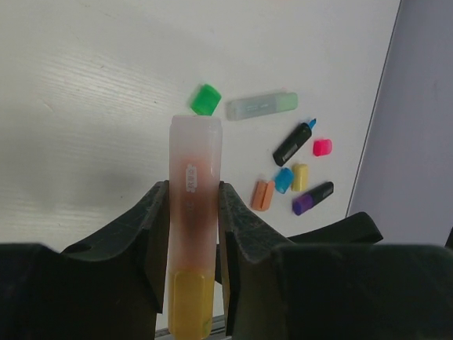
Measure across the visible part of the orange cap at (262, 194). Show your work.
Actual size: about 3.8 cm
Edges: (259, 210), (266, 182)
Size in pixels = sqrt((266 - 259)^2 + (210 - 182)^2) = 29 px
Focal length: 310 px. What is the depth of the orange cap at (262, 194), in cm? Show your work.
Depth = focal length * actual size / size in pixels = 310 * 3.8 / 29 = 40.6 cm
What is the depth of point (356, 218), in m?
0.205
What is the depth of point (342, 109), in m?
0.531
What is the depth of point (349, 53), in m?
0.513
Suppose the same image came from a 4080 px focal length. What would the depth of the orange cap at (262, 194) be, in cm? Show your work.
Depth = focal length * actual size / size in pixels = 4080 * 3.8 / 29 = 534.6 cm
